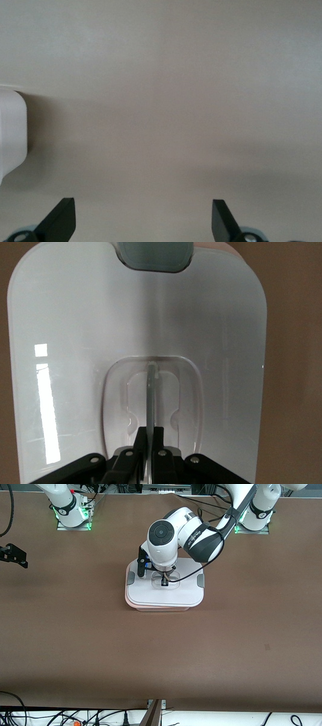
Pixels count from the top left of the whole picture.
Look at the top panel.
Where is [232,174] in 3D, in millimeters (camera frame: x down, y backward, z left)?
(135, -588, -181)

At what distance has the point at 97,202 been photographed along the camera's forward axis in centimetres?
61.5

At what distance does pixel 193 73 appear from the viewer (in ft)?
1.797

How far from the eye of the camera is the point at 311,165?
57.6 centimetres

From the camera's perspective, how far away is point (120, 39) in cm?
54.1

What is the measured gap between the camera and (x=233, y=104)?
21.94 inches

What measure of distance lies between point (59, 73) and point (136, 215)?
41.1 centimetres

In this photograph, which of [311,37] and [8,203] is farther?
[8,203]

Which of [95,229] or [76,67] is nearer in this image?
[76,67]

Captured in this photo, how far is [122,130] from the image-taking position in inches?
22.76

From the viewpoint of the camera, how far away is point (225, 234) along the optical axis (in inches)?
4.63

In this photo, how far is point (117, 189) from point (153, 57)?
0.346m

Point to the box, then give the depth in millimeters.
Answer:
[3,141], 461 millimeters

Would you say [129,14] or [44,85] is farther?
[44,85]

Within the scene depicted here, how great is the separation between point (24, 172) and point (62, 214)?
0.571 meters

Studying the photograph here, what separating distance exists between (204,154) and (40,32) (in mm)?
490

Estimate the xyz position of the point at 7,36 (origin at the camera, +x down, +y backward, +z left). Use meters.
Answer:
(-0.200, -0.548, 0.364)

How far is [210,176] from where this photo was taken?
59.1 centimetres
